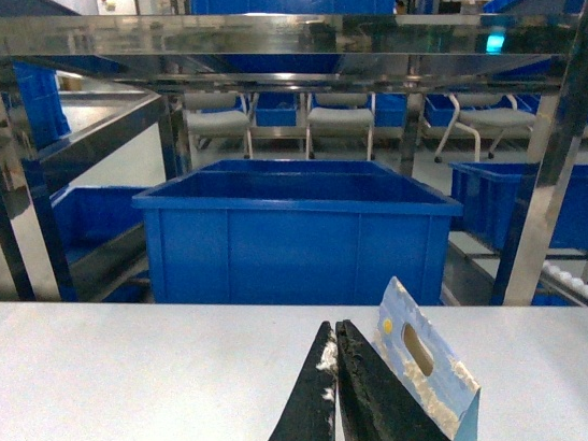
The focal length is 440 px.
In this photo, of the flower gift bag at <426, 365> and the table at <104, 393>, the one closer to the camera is the flower gift bag.
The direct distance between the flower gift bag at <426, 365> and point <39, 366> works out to 427 mm.
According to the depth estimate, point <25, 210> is 550 mm from the camera.
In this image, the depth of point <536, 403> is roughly 429 mm.
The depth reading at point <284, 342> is 518 mm.
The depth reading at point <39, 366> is 481 mm.
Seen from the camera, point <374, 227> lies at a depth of 619 mm.
